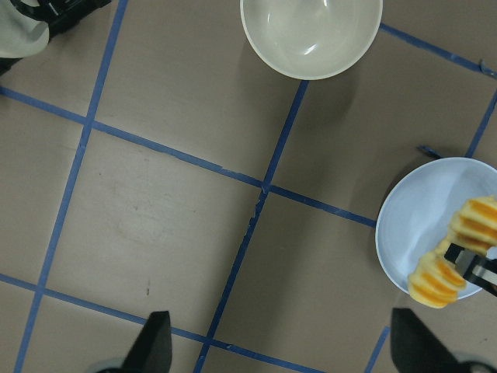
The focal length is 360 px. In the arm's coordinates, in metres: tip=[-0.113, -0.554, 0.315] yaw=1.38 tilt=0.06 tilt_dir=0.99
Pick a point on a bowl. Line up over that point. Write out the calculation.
Bowl: pixel (307, 39)
Going straight down, the gripper lands at: (247, 197)
Offset right in the image ≈ 0.078 m
Offset up in the image ≈ 0.198 m
Image right, in the arm's axes = (cos(yaw), sin(yaw)) = (cos(1.38), sin(1.38)) = (0.190, 0.982)
Image up, in the arm's axes = (-sin(yaw), cos(yaw)) = (-0.982, 0.190)
Move = offset right × image right + offset up × image up = 0.078 × (0.190, 0.982) + 0.198 × (-0.982, 0.190) = (-0.180, 0.114) m
Target = tip + move = (-0.113, -0.554) + (-0.180, 0.114) = (-0.293, -0.440) m
Length of the move = √((-0.180)² + 0.114²) = 0.213 m
Lined up to begin with (within 0.02 m)? 0.213 ≥ 0.02, so no
